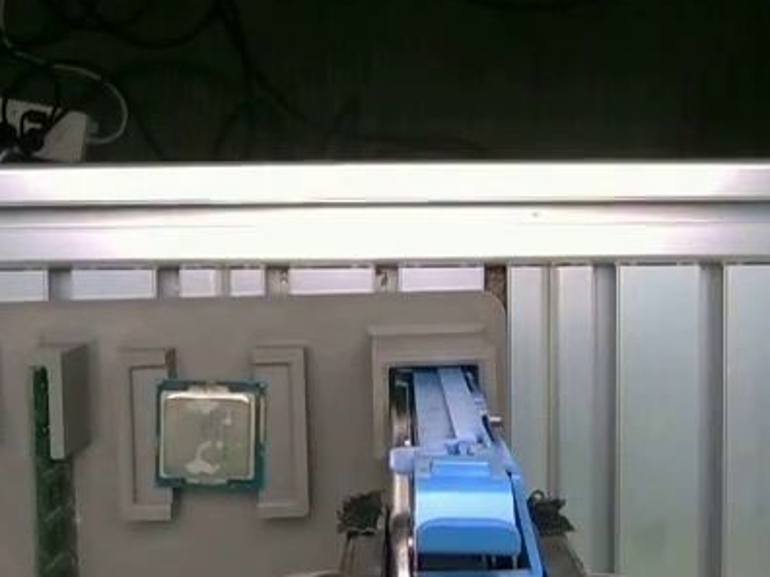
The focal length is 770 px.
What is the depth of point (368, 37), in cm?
109.0
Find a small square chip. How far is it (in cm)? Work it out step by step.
Position in the image: (207, 432)
Edges: (156, 435), (263, 435)
Apparent span = 263 - 156 = 107 px
Actual span ≈ 3.6 cm
Depth = focal length · actual span / apparent span = 770 · 3.6 / 107 = 25.9 cm
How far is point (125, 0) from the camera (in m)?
1.092
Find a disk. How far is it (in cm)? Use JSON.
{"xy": [465, 535], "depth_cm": 12.4}
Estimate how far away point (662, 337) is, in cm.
28.1
